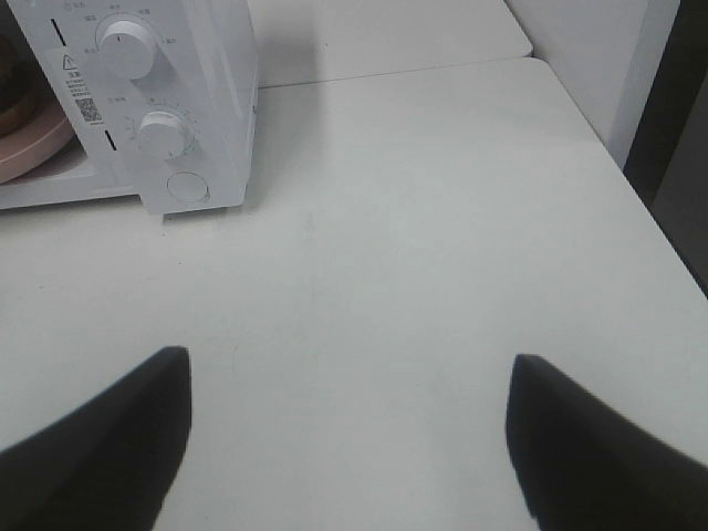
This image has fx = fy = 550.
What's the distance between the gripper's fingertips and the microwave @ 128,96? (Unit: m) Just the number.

0.386

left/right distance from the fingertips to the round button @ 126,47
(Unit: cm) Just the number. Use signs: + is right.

-15.2

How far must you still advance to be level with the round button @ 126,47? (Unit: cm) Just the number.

31.5

